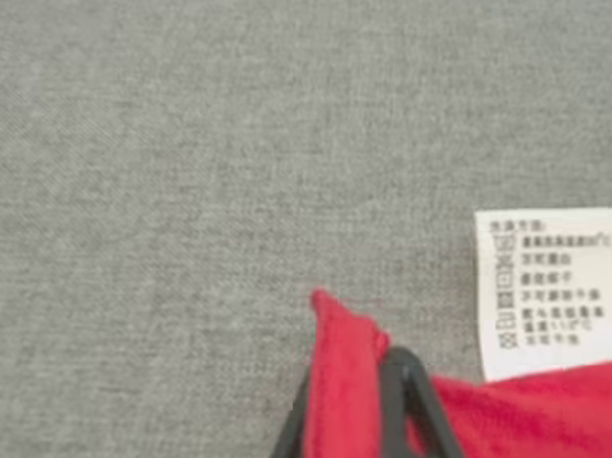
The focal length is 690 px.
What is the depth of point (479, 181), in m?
0.132
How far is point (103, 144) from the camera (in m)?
0.141
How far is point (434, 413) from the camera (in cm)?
8.8
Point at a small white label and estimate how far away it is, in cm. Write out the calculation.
Pixel: (555, 253)
Opposite edges: (548, 209), (566, 367)
Span in the image = sqrt((566 - 548)^2 + (367 - 209)^2) = 159 px
True span ≈ 2.6 cm
Depth = focal length * true span / span in the image = 690 * 2.6 / 159 = 11.3 cm
